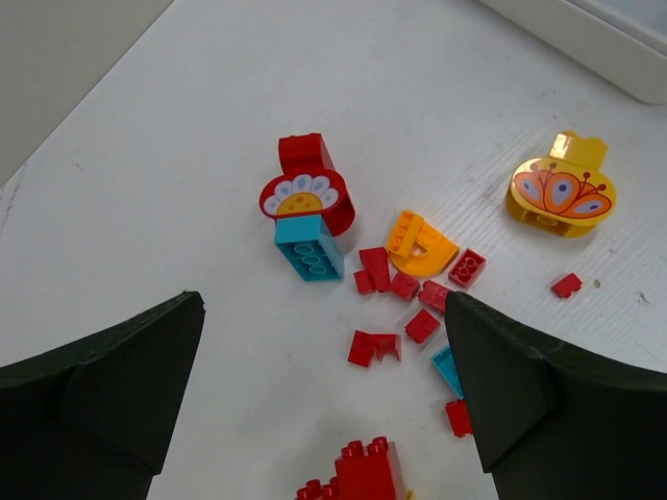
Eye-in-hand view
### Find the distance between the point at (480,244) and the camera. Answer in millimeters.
I'd estimate 295 millimetres.

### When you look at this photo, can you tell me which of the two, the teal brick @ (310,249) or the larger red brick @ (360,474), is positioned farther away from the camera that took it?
The teal brick.

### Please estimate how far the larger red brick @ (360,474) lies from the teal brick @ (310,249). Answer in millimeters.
My estimate is 142 millimetres.

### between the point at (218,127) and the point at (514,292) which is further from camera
The point at (218,127) is farther.

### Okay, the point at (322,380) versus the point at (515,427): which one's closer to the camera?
The point at (515,427).

